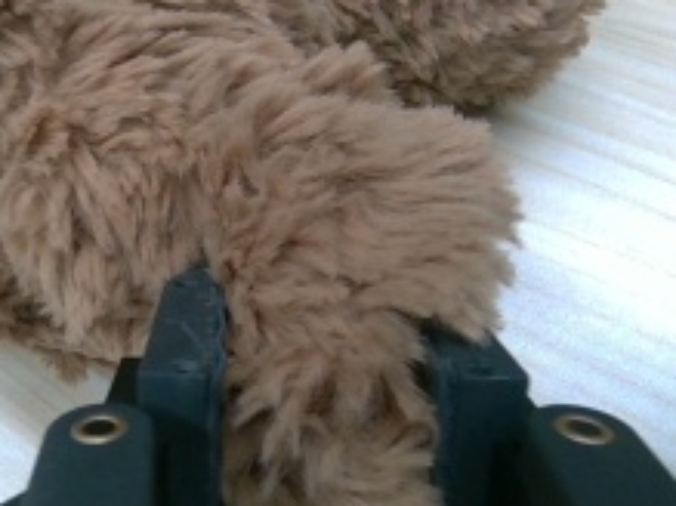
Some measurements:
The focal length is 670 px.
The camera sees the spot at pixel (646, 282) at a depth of 0.20 meters.
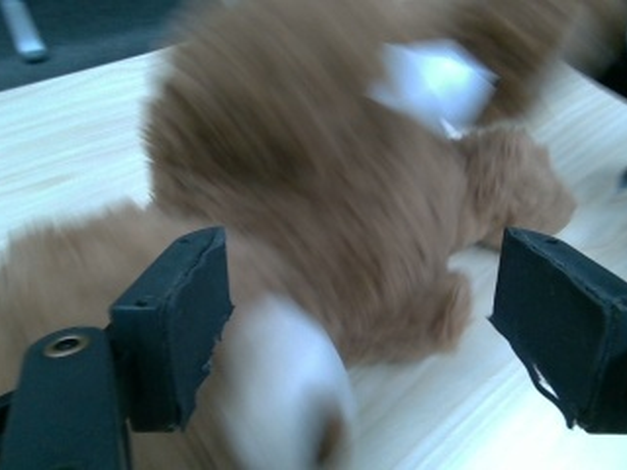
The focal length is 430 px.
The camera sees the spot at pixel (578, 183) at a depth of 0.32 meters.
